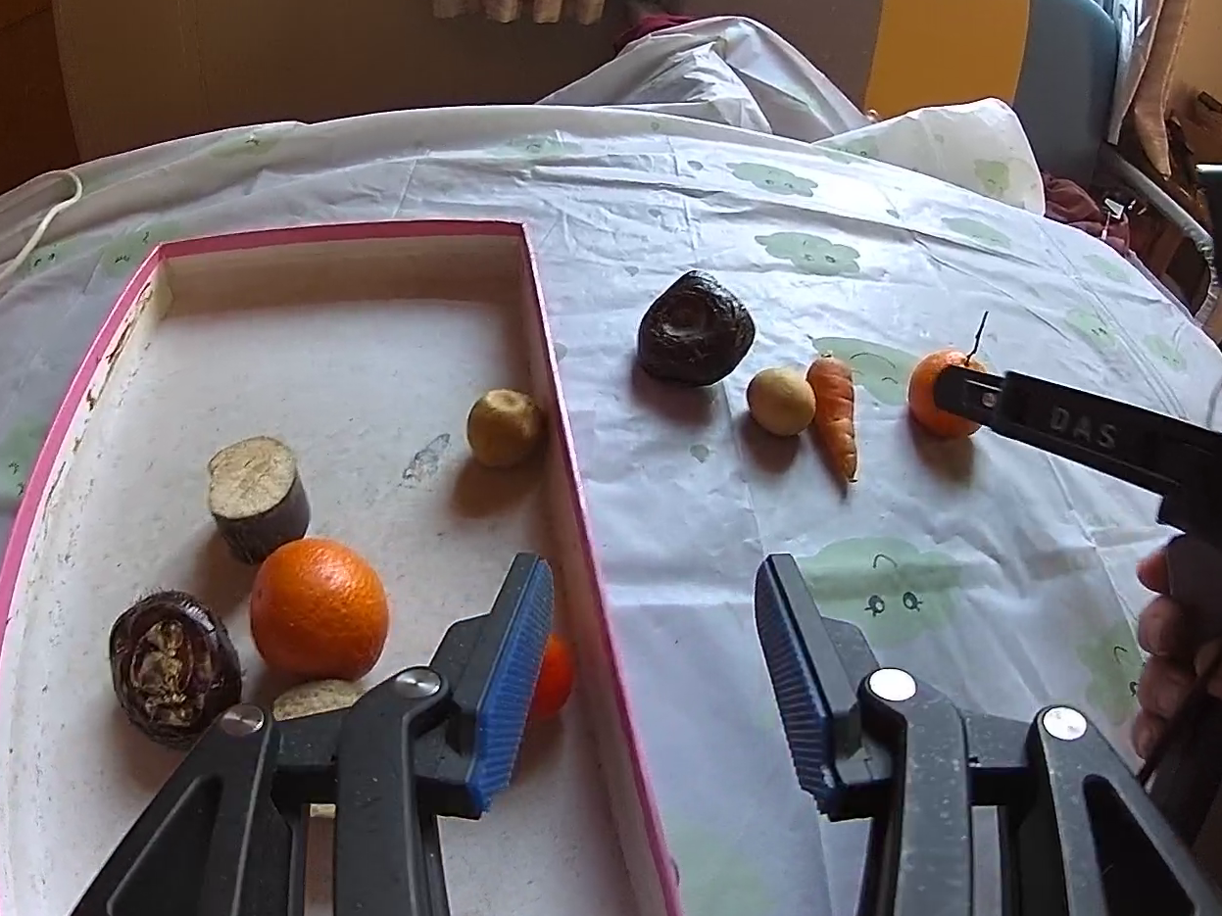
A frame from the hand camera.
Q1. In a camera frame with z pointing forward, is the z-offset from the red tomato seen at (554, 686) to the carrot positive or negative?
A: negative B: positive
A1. B

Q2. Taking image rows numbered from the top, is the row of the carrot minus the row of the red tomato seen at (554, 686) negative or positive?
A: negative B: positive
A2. A

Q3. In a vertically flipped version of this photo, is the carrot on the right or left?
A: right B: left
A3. A

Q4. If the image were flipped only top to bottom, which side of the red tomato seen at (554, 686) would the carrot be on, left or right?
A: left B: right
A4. B

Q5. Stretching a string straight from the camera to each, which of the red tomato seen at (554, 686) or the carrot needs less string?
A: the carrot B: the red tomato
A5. B

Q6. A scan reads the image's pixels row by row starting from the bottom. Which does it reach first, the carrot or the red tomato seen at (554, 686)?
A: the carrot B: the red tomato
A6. B

